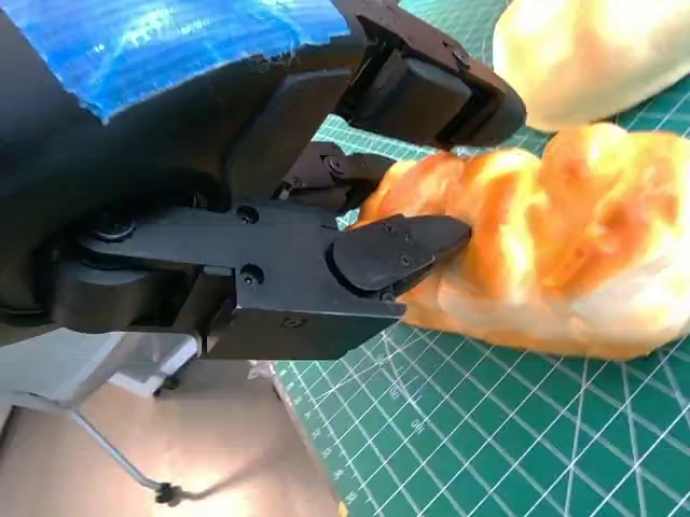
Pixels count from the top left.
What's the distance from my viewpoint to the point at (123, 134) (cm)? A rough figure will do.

5 cm

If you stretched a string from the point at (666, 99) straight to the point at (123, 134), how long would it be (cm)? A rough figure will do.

16 cm

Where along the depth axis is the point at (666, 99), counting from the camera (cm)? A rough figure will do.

14 cm

